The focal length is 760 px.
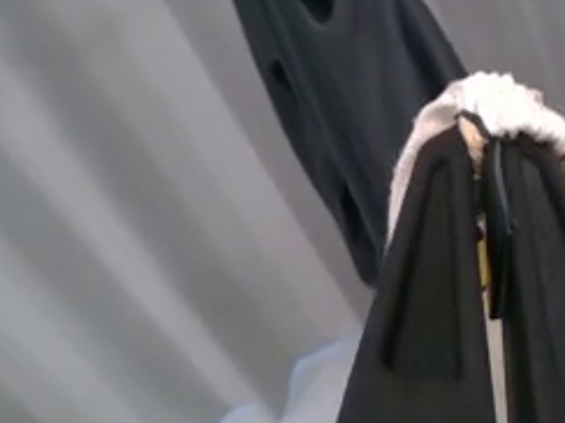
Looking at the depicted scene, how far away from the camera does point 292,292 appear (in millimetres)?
1441

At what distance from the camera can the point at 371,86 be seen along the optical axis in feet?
1.778

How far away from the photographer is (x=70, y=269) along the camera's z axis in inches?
49.71

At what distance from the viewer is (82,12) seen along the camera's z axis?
1.112 m

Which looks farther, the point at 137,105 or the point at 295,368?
the point at 295,368

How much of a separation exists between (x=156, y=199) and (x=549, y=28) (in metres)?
0.782

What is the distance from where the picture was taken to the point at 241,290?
1.407 metres

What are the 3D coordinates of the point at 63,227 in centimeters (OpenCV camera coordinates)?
(-32.8, 2.2, 123.7)

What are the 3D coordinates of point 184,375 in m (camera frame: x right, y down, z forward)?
(-0.169, 0.295, 1.437)

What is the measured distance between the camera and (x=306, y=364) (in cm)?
152.4

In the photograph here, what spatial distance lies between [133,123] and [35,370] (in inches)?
17.35

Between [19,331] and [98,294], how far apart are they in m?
0.126

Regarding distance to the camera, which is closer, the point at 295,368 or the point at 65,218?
the point at 65,218

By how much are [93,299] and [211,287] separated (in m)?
0.194

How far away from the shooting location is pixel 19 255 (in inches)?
48.03

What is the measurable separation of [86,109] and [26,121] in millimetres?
82

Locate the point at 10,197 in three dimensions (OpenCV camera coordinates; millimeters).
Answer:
(-389, -23, 1186)

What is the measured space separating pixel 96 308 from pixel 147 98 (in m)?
0.361

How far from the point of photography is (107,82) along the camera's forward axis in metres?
1.167

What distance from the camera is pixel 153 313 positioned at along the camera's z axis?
1357mm
